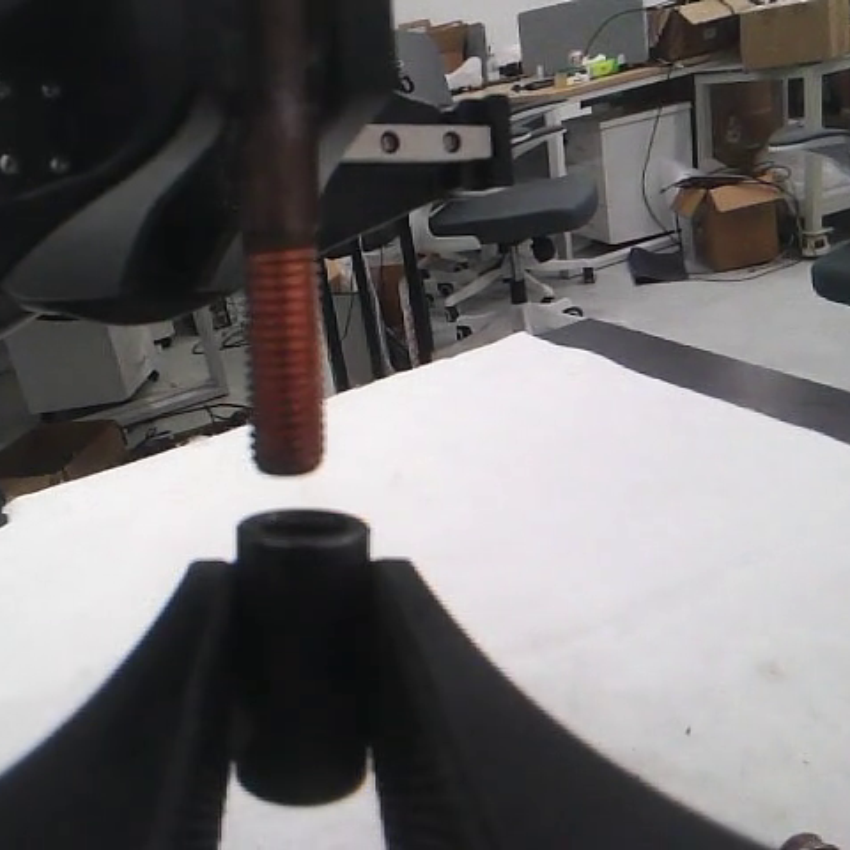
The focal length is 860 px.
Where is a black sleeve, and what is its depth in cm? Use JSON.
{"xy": [303, 594], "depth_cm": 10.5}
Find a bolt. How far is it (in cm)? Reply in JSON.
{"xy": [285, 339], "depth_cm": 10.3}
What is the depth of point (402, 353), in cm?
266.8
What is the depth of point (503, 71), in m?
4.120
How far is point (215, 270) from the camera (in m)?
0.154
